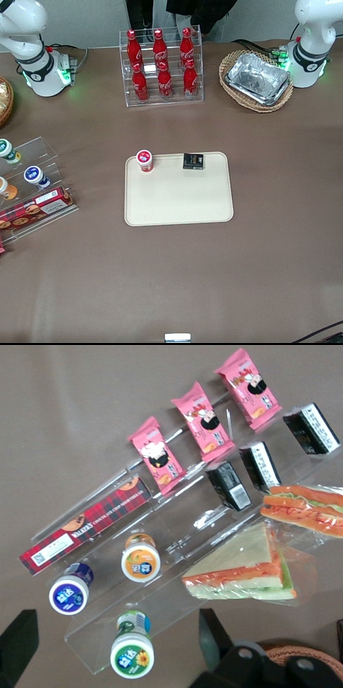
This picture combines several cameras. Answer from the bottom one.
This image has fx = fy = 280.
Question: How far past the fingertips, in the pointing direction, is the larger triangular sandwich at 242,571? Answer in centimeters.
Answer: Looks like 17.5 centimeters.

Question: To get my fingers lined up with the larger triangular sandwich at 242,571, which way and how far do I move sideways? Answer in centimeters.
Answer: I'd say 13.5 centimeters to the right.

